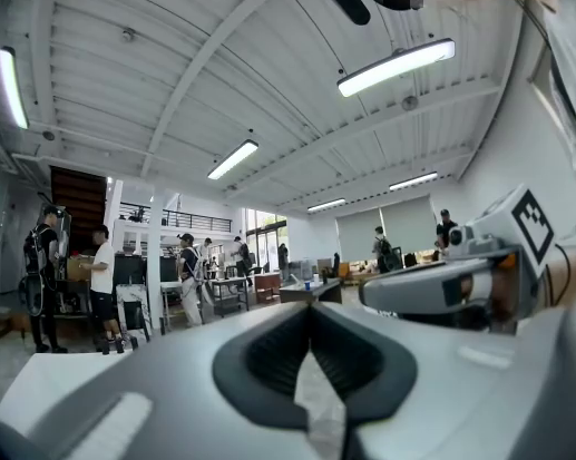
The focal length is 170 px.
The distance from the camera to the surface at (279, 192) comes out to 14.0 ft.
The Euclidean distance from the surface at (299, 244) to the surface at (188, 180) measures 11.0 ft.
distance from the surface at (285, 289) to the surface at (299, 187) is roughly 9.1 ft
